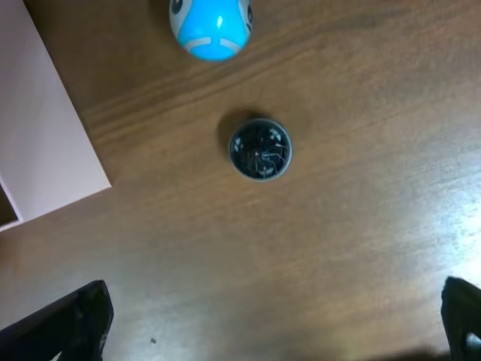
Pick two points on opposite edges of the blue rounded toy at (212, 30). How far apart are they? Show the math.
True size: about 5.6 cm
Opposite edges: (172, 30), (251, 30)
Size in pixels = 251 - 172 = 79 px
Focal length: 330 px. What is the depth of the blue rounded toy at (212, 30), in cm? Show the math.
Depth = focal length * true size / size in pixels = 330 * 5.6 / 79 = 23.4 cm
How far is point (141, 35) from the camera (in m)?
0.28
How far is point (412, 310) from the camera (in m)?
0.31
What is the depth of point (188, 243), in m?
0.32
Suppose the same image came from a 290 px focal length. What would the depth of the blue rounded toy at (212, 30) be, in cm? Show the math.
Depth = focal length * true size / size in pixels = 290 * 5.6 / 79 = 20.6 cm
